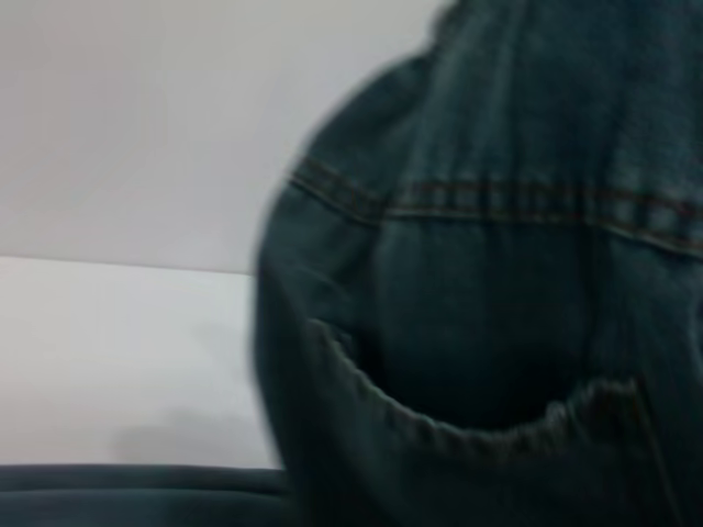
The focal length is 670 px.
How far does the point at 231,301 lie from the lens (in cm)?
53.5

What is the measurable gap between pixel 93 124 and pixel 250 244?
20.8 cm

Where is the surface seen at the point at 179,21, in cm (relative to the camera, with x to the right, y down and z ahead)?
(-11.5, -17.1, 47.2)

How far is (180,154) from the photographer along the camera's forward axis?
0.52m

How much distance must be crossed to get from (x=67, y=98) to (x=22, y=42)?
4.5 centimetres

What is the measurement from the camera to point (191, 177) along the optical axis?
54.1 centimetres

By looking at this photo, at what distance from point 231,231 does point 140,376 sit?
26.9 centimetres

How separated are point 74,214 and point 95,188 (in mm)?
24

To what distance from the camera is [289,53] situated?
0.56 m

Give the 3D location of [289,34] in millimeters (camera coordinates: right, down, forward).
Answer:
(-45, -190, 551)

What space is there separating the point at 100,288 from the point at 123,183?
0.09m

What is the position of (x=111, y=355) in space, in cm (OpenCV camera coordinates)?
(-12.4, 4.8, 35.9)

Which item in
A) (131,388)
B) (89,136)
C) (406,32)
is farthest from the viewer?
(406,32)

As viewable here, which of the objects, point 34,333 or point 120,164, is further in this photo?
point 120,164

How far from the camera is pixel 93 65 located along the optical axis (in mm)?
439

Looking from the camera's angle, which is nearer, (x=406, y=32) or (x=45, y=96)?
(x=45, y=96)

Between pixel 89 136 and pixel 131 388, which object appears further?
pixel 89 136

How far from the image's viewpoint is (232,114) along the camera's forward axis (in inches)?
21.39

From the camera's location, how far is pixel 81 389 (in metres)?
0.31

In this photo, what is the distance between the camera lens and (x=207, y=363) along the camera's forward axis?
39.6cm

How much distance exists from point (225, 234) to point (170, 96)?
14.6cm

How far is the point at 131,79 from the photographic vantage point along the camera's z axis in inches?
18.24

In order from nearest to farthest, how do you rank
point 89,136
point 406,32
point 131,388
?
point 131,388, point 89,136, point 406,32
